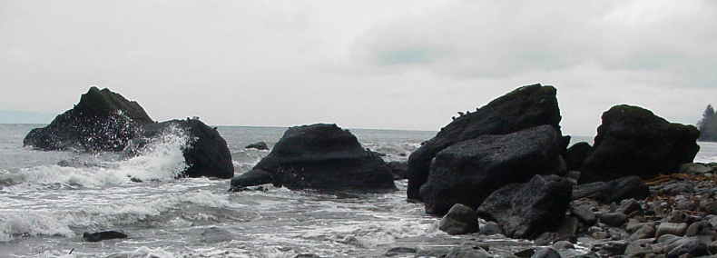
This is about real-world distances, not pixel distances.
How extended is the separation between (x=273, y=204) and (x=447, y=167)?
3843 mm

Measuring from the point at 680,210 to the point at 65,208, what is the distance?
31.7ft

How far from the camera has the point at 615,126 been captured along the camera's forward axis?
13492 millimetres

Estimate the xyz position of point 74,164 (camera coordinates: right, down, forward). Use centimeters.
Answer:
(-864, 109, 1931)

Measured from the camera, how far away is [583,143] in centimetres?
1683

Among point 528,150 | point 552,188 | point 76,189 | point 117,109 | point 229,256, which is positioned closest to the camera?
point 229,256

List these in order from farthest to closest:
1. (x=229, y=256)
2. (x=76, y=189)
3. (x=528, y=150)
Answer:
(x=76, y=189), (x=528, y=150), (x=229, y=256)

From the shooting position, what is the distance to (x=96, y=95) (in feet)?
110

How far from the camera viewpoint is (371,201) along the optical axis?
14297 millimetres

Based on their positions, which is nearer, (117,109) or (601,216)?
(601,216)

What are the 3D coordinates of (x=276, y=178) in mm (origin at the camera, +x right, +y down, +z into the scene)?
(-2140, 1289, 16516)

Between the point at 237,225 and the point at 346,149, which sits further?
the point at 346,149

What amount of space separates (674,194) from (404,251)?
5842mm

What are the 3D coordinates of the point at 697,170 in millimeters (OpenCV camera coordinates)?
(7269, 885, 13594)

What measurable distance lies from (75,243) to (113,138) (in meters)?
27.3

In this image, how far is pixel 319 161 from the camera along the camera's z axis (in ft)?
54.6

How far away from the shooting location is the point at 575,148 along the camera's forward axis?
17156 mm

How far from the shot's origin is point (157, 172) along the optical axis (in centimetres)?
1909

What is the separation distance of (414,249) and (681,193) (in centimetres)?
578

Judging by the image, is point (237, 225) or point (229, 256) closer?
point (229, 256)

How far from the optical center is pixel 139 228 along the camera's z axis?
9.84 metres

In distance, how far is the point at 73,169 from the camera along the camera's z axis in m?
16.7

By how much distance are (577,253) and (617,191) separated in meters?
4.25
